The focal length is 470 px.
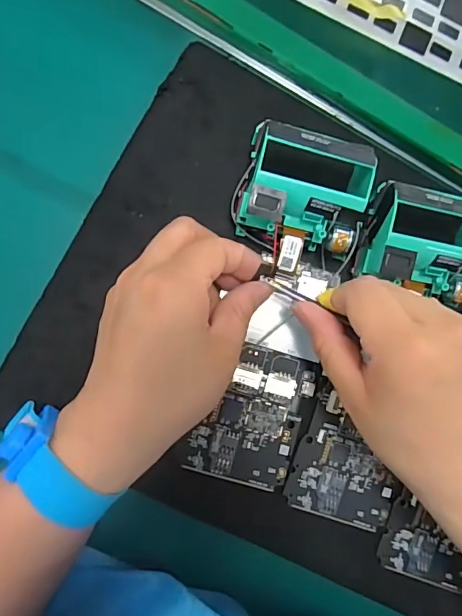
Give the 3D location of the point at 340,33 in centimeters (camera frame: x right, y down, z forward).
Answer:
(6.7, -16.7, 28.7)

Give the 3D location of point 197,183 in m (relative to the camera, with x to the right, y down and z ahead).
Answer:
(-0.019, -0.073, 0.278)

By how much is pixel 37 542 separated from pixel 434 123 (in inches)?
12.59

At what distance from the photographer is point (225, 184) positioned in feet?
0.924

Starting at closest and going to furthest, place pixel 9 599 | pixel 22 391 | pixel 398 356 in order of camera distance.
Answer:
1. pixel 398 356
2. pixel 9 599
3. pixel 22 391

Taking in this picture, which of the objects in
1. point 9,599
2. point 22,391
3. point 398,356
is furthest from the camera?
point 22,391

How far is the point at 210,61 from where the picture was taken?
27.9 centimetres

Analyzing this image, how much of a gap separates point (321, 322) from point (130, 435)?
109 mm

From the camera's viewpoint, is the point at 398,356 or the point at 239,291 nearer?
the point at 398,356

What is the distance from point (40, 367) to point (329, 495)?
0.180 meters

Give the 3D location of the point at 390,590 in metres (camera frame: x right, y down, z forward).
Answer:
(0.099, 0.176, 0.284)

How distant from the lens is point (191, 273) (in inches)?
8.33

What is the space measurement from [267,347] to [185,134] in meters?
0.133

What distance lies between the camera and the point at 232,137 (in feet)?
0.927

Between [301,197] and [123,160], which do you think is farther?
[123,160]

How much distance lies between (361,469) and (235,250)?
151 mm

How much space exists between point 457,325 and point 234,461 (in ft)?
0.459

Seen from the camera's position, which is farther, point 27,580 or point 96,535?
point 96,535

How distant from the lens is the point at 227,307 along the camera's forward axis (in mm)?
242

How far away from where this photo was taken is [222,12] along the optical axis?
0.275 meters

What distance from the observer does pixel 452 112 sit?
0.953ft

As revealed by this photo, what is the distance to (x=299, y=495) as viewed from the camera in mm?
270

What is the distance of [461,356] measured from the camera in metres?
0.202
